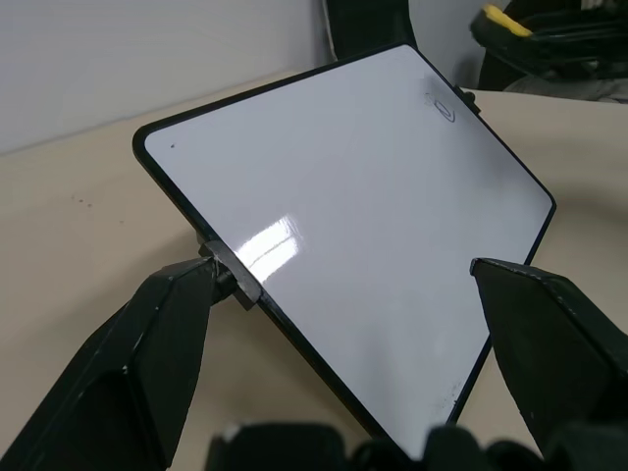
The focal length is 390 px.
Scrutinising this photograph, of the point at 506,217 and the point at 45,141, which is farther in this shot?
the point at 45,141

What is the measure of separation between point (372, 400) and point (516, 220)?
0.191 meters

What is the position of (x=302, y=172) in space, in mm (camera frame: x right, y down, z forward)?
(-6, -34, 205)

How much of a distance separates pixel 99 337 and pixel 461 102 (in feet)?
1.098

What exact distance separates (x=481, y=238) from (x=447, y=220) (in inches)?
1.12

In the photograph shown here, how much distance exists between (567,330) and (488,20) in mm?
271

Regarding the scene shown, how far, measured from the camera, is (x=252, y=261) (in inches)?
6.61

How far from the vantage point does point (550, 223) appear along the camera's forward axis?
31.0cm

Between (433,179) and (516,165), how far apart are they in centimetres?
11.4

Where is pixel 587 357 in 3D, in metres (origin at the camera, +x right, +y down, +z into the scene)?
(0.045, 0.020, 0.063)

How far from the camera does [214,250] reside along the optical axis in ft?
0.522

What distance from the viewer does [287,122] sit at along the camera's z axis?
0.708ft

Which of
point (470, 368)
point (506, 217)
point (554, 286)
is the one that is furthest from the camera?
point (506, 217)

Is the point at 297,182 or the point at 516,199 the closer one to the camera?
the point at 297,182

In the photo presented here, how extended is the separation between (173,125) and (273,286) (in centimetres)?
8.8

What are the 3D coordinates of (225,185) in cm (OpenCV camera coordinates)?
(-4.1, -2.4, 17.8)

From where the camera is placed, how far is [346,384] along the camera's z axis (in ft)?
0.532

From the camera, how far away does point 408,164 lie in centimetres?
25.2

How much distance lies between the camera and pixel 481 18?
0.889 feet

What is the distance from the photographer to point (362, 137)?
0.242 metres

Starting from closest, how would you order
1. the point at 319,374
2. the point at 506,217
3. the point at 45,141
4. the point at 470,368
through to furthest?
the point at 319,374, the point at 470,368, the point at 506,217, the point at 45,141

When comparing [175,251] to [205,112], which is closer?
[205,112]

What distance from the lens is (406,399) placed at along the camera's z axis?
0.562ft
